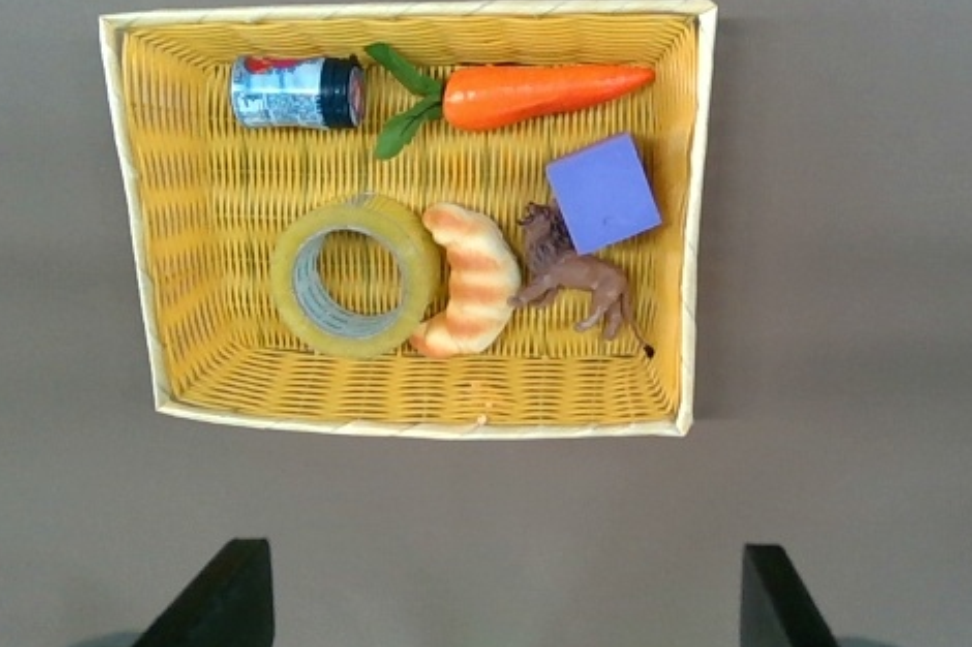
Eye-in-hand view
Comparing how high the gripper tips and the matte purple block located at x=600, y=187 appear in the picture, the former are lower.
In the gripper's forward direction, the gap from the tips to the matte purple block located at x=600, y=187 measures 0.367m.
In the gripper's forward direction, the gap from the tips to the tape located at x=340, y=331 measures 0.412m.
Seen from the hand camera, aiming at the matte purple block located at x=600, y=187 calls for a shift up.
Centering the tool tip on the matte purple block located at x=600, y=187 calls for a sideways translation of 0.035m right.
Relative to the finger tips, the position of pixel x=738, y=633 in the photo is lower.
